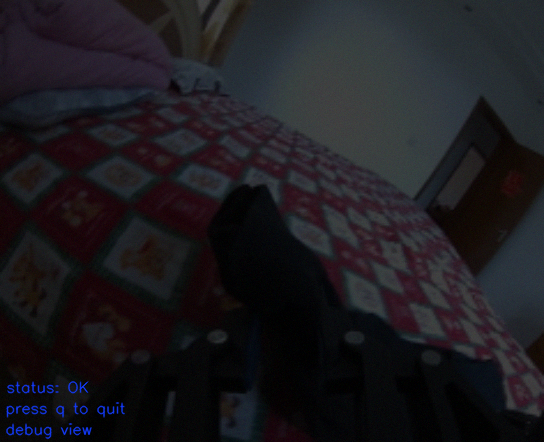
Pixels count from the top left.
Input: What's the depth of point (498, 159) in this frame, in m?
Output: Point (498, 159) sits 2.177 m from the camera.
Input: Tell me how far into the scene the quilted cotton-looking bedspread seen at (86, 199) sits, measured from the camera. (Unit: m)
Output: Along the camera's viewing axis, the quilted cotton-looking bedspread seen at (86, 199) is 0.228 m out.
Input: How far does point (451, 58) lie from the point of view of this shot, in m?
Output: The camera depth at point (451, 58) is 1.727 m.
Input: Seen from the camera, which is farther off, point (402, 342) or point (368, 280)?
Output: Of the pair point (402, 342) and point (368, 280), the one farther out is point (368, 280).
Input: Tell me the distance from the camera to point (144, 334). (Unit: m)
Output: The camera is separated from point (144, 334) by 0.170 m.
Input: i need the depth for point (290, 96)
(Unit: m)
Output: The distance between the lens and point (290, 96) is 2.157 m.
